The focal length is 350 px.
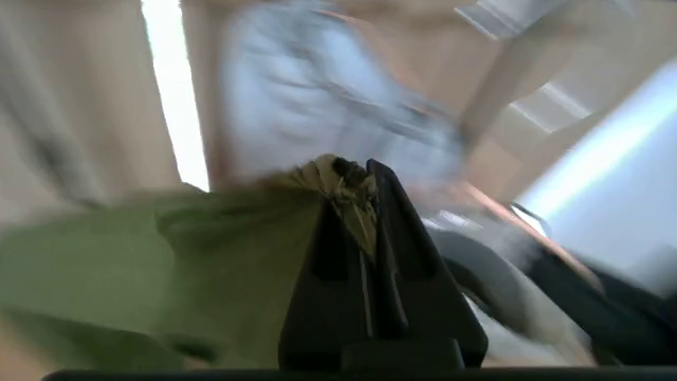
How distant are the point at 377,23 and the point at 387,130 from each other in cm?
28.7

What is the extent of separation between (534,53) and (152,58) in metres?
0.817

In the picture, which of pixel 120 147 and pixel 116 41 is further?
pixel 120 147

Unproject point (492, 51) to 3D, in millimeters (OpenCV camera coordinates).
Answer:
(354, -316, 769)

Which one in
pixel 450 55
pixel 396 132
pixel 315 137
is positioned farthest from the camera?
pixel 450 55

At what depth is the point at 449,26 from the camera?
27.57 inches

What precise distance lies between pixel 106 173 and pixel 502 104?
39.65 inches

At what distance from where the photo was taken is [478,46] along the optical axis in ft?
2.466

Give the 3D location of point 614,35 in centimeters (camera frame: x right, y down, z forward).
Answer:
(66.7, -37.4, 81.4)

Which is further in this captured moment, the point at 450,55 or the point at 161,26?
the point at 450,55

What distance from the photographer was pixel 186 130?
739 mm

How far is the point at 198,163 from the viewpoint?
2.713ft

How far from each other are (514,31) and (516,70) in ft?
0.398

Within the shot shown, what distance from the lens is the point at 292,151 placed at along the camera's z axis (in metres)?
0.666

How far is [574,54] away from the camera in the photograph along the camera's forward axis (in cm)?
82.9

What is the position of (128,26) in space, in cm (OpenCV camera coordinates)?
(-33.4, -26.8, 55.6)

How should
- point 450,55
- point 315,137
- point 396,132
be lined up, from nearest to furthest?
point 396,132 < point 315,137 < point 450,55

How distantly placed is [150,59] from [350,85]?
1.200 feet

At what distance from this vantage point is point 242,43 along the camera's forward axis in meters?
0.591

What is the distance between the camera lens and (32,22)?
52.2 cm

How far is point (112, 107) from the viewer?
2.329ft

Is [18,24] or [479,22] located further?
[479,22]

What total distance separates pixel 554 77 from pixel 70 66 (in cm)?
106.5
